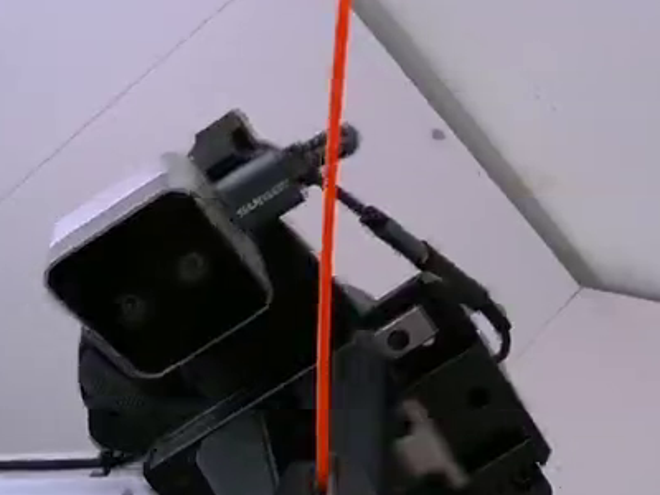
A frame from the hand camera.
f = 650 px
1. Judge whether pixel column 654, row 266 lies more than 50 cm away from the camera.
Yes.
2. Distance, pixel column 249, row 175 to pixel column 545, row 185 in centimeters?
76.1 cm.
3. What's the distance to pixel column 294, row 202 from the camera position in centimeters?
15.9 cm.
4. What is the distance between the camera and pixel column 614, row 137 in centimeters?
65.6 cm.
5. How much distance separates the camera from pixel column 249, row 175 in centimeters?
15.4 cm.
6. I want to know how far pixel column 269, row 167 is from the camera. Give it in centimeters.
15.5 cm.
